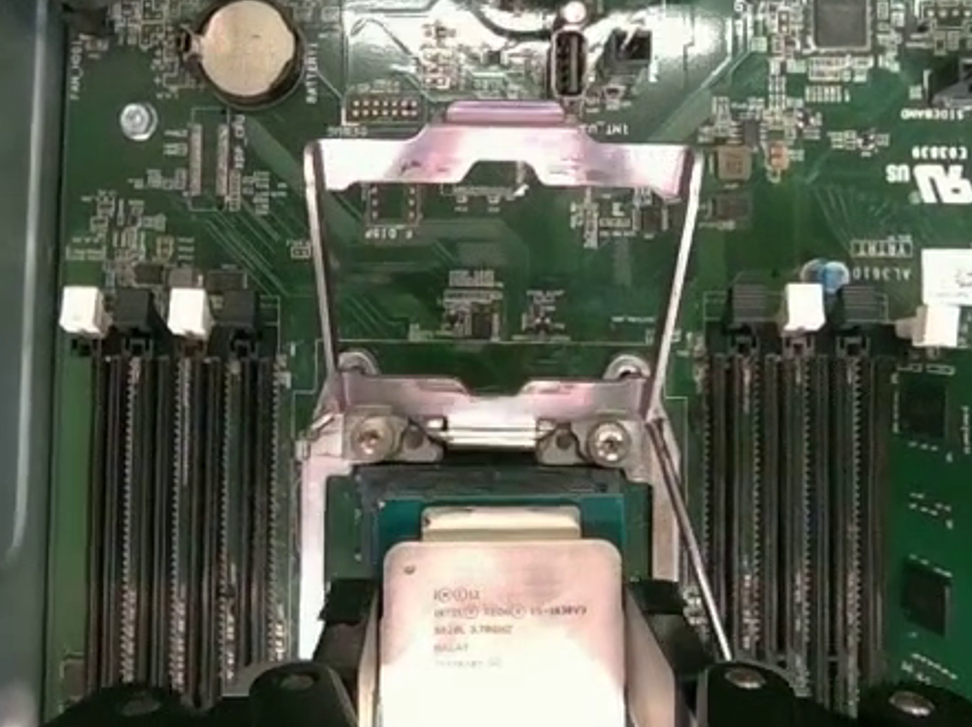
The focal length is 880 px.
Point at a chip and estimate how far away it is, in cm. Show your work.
Position in the image: (838, 12)
Edges: (814, 20), (869, 20)
Size in the image = 869 − 814 = 55 px
Actual size ≈ 1.1 cm
Depth = focal length × actual size / size in the image = 880 × 1.1 / 55 = 17.6 cm
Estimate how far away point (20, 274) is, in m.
0.172
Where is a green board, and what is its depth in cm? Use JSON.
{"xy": [810, 76], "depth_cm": 18.0}
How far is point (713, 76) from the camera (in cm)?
18.0
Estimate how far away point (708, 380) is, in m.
0.175
